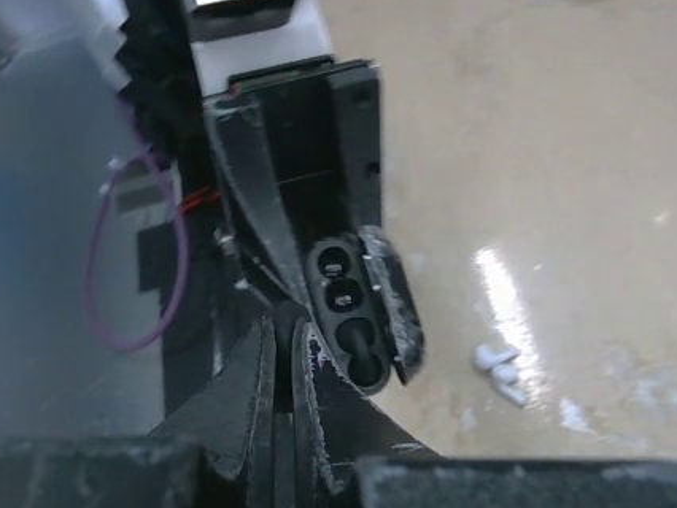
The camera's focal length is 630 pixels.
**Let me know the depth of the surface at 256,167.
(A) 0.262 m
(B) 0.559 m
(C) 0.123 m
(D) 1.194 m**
A

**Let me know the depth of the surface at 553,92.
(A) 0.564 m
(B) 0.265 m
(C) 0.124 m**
A

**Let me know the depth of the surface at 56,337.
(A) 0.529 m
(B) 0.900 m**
A

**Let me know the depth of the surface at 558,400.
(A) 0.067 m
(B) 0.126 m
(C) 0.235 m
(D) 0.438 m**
D

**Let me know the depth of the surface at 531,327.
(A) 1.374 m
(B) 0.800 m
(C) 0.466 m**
C

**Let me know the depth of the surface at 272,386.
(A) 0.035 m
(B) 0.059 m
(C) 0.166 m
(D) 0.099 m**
D

